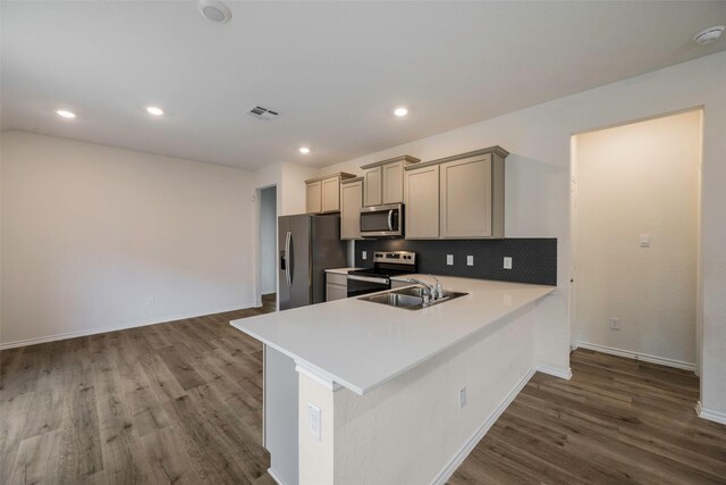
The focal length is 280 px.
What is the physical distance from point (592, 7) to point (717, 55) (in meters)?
1.26

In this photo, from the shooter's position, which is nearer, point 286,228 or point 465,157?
point 465,157

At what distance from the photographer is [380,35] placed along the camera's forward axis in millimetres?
1787

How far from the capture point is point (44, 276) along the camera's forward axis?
3631 mm

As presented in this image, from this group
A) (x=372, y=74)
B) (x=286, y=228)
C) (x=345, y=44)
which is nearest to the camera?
(x=345, y=44)

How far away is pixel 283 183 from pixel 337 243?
145 cm

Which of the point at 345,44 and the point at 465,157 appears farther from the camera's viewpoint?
the point at 465,157

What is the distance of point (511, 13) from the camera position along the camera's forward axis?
1.61 meters

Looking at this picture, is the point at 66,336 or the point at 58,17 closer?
the point at 58,17

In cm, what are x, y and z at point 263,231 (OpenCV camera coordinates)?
(-239, -27, 680)

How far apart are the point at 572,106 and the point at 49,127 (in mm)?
5648

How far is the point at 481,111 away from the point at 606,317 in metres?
2.69

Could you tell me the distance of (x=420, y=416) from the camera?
138cm

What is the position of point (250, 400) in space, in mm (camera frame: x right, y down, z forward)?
(-933, 1304, 2338)

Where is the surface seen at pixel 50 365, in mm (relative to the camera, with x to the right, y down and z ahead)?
(-3311, 1298, 2996)

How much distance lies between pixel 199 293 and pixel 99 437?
321 cm

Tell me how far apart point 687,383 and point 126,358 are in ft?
18.2

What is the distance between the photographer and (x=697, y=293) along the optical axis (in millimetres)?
2670

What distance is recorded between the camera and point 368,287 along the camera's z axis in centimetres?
334

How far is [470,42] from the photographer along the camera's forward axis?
186cm

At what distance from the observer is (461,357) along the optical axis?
1653 millimetres

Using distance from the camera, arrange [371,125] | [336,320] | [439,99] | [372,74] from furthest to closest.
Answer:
[371,125], [439,99], [372,74], [336,320]

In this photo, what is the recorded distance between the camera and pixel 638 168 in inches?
118
